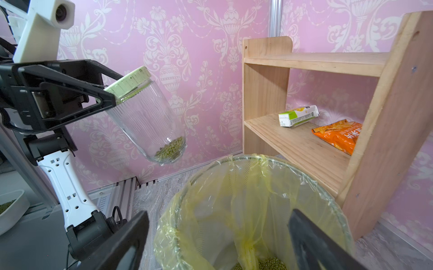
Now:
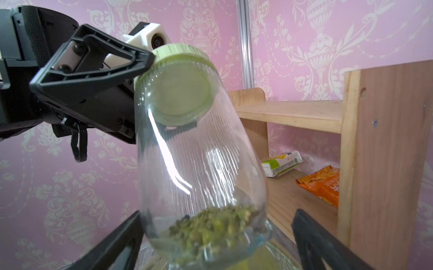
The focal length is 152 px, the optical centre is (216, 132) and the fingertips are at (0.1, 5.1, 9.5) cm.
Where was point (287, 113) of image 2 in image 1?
[325, 61]
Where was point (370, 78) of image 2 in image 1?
[427, 22]
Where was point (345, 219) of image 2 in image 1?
[361, 150]
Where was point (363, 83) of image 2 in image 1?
[419, 26]
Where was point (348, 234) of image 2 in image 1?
[359, 161]
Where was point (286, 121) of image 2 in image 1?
[324, 67]
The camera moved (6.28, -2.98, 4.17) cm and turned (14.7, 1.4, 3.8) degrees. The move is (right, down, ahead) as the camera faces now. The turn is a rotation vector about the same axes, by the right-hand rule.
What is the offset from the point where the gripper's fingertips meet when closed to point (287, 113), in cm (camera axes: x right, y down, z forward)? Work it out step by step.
Same point in image 1: (325, 61)
Lens distortion: small, but non-square pixels can throw off triangulation
Depth ≈ 25.9 cm
Right of the camera ≈ 12.0 cm
Down from the camera ≈ -3.0 cm
Offset = (right, down, depth) − fingertips = (12.0, -3.0, 25.9) − (0.1, 5.1, 9.5) = (11.9, -8.1, 16.4) cm
Between the fingers? no
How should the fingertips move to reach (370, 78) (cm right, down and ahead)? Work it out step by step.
Same point in image 1: (427, 22)
Lens distortion: small, but non-square pixels can throw off triangulation
Depth ≈ 15.7 cm
Right of the camera ≈ 16.0 cm
Down from the camera ≈ -5.2 cm
Offset = (right, down, depth) − fingertips = (16.0, -5.2, 15.7) − (0.1, 5.1, 9.5) = (15.9, -10.3, 6.2) cm
Between the fingers? no
